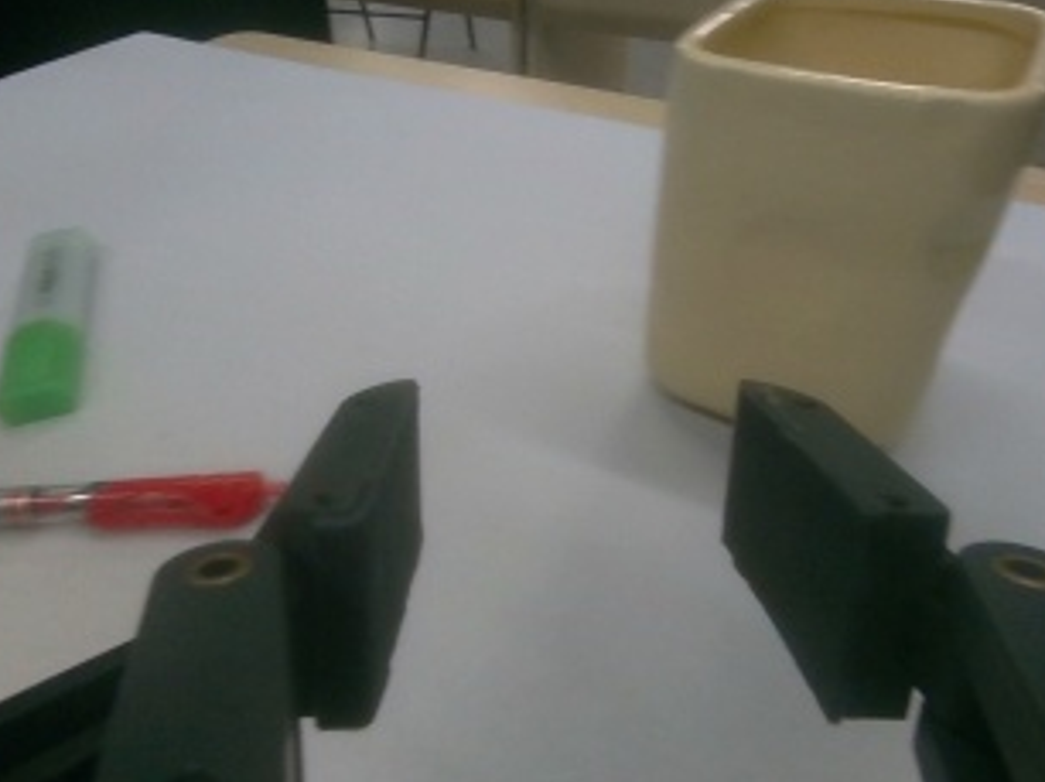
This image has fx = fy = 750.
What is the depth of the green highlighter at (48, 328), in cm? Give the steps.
True span: about 2.5 cm
Edges: (16, 322), (83, 335)
Span in the image = sqrt((83 - 16)^2 + (335 - 322)^2) = 68 px
Depth = focal length * true span / span in the image = 750 * 2.5 / 68 = 27.6 cm
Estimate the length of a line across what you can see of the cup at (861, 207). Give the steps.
True span: about 7.8 cm
Edges: (665, 174), (995, 231)
Span in the image = sqrt((995 - 665)^2 + (231 - 174)^2) = 335 px
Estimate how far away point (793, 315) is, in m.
0.198
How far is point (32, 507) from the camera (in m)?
0.212
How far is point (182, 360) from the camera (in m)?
0.275
